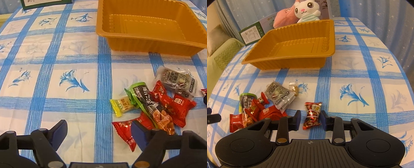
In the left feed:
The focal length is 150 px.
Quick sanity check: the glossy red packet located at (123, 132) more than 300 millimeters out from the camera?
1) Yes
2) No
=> 2)
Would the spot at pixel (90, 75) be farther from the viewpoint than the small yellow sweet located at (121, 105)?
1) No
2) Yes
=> 2)
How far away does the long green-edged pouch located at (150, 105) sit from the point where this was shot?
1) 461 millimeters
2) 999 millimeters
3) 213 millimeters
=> 3)
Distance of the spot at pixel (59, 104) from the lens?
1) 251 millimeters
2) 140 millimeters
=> 1)
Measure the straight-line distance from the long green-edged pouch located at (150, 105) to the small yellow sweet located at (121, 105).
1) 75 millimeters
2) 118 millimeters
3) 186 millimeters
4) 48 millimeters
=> 4)
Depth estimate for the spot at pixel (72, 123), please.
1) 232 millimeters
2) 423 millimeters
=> 1)
